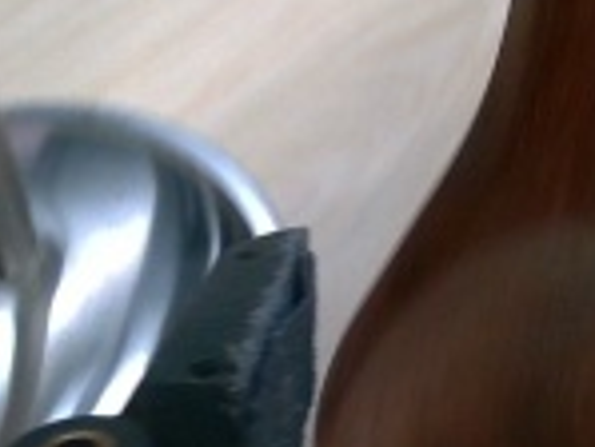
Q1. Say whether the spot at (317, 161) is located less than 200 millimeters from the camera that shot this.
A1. No.

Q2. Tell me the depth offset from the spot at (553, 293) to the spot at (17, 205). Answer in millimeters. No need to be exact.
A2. In this image, the spot at (17, 205) is behind the spot at (553, 293) by roughly 88 millimeters.

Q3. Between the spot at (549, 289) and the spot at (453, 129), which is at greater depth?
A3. In this photo, of the spot at (549, 289) and the spot at (453, 129), the more distant one is the spot at (453, 129).

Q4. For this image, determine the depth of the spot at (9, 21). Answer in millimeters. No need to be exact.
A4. In camera coordinates, the spot at (9, 21) has a depth of 333 millimeters.

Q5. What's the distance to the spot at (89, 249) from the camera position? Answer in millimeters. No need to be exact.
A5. The spot at (89, 249) is at a depth of 258 millimeters.

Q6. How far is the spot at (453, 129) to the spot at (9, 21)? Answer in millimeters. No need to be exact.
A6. A straight line from the spot at (453, 129) to the spot at (9, 21) would be 164 millimeters long.

